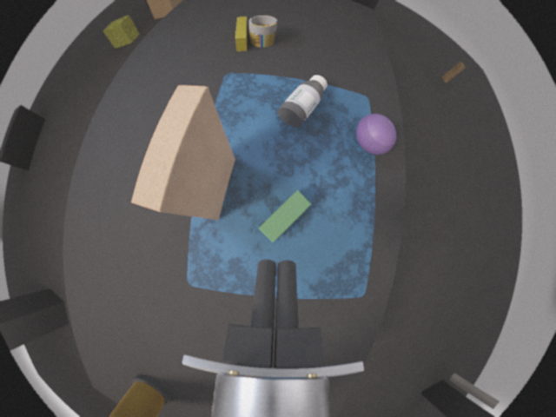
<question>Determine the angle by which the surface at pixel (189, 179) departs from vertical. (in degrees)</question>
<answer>0</answer>
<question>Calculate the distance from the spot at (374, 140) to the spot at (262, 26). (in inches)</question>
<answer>11.8</answer>
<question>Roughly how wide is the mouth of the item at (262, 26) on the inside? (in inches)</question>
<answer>1.9</answer>
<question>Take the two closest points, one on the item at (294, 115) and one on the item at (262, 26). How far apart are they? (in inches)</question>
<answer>5.6</answer>
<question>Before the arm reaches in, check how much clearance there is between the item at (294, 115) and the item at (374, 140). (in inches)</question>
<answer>2.8</answer>
